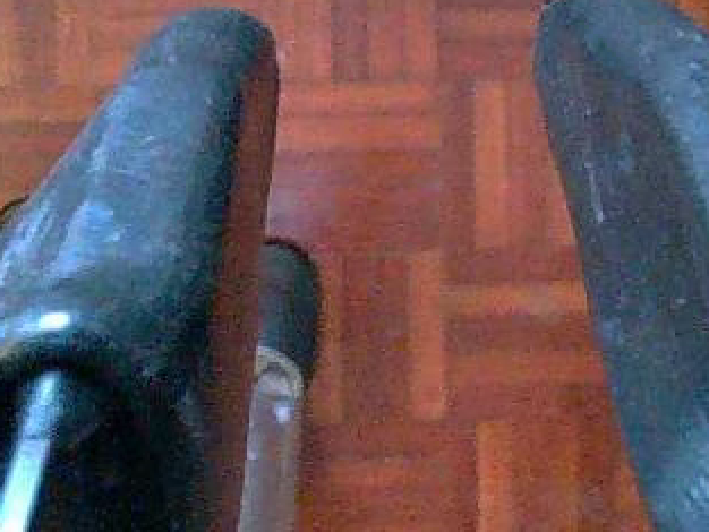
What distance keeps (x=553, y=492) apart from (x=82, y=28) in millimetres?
512

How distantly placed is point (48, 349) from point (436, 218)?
2.103 ft

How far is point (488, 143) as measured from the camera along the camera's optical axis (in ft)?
2.25

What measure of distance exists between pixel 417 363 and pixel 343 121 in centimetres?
19.7

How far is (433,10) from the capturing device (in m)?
0.67

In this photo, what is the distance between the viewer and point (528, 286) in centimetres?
70.4

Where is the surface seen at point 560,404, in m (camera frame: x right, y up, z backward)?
(0.161, -0.107, -0.718)

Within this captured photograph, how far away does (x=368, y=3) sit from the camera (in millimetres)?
671

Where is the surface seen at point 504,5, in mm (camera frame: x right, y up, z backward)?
(112, 196, -667)

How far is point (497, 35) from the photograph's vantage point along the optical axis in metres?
0.67

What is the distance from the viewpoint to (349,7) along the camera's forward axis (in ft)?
2.21

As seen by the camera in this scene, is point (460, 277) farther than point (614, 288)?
Yes

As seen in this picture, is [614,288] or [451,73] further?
[451,73]

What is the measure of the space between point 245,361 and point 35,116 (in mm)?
677

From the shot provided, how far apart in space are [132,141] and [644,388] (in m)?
0.04

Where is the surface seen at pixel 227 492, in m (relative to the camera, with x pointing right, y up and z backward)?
(-0.010, -0.017, -0.072)

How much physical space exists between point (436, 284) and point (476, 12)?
21.1cm

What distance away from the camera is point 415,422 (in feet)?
2.38

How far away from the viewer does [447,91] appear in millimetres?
681

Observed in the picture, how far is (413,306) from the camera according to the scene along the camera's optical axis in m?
0.71
